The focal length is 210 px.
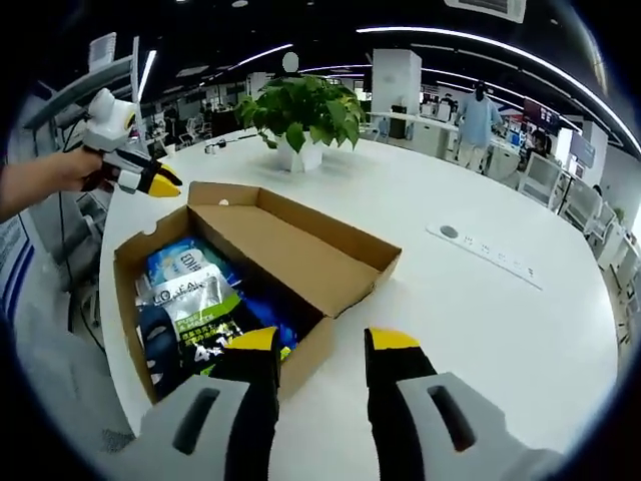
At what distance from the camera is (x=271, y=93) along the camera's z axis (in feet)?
1.367

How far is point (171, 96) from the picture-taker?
12.789 feet

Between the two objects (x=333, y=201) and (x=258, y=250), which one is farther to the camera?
(x=333, y=201)

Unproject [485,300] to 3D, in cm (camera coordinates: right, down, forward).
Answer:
(24.6, 9.5, 23.7)

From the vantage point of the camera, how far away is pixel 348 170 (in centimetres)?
61.6

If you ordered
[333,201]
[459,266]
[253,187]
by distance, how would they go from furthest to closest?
[333,201] → [253,187] → [459,266]

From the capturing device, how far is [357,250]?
0.967 feet

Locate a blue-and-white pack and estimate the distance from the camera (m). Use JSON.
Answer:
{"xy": [181, 263], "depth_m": 0.255}

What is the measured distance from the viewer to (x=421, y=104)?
13.924 feet

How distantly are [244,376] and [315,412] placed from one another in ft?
0.476

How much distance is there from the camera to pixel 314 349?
14.8cm

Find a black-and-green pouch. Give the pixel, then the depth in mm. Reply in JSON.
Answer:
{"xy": [200, 317], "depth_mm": 168}

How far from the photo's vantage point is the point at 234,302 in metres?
0.189

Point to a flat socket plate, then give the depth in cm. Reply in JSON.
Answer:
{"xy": [485, 253], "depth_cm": 31.5}

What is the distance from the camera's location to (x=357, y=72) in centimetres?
470.6

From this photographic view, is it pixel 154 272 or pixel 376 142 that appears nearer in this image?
pixel 154 272

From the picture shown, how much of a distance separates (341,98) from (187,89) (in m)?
6.672

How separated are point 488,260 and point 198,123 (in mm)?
5881

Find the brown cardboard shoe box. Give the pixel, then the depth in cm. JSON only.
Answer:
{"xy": [252, 268], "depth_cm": 20.1}

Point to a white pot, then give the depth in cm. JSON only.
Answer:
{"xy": [306, 157], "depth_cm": 59.0}

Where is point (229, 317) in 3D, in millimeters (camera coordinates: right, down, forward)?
(-85, 74, 173)

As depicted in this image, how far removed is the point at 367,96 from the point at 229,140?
5.215m
